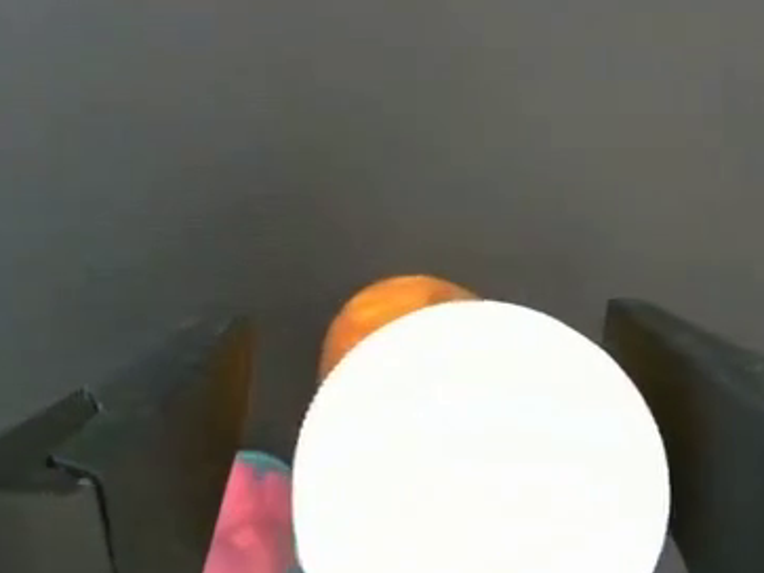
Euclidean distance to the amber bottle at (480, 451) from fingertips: 2.9 centimetres
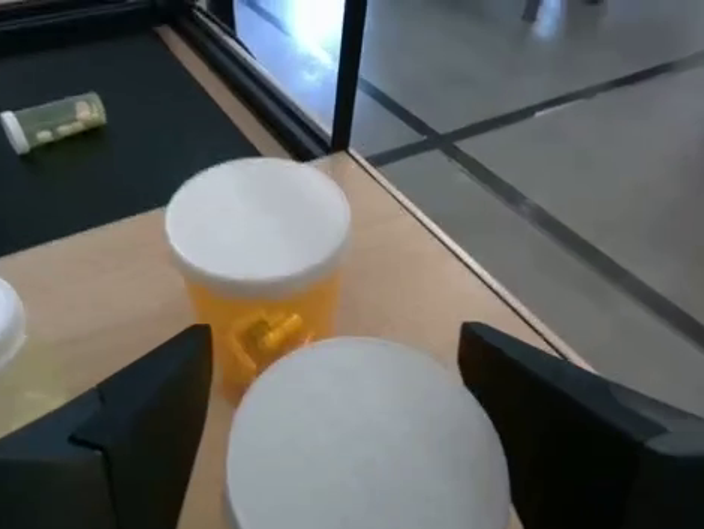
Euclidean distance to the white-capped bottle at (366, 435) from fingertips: 3.1 centimetres
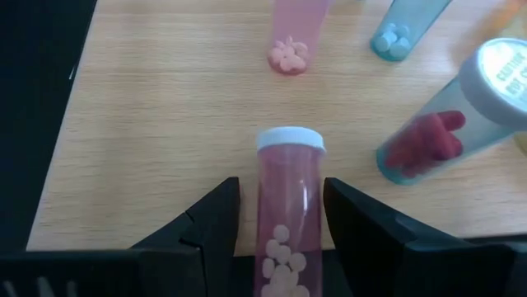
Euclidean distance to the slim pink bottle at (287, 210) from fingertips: 1.8 centimetres
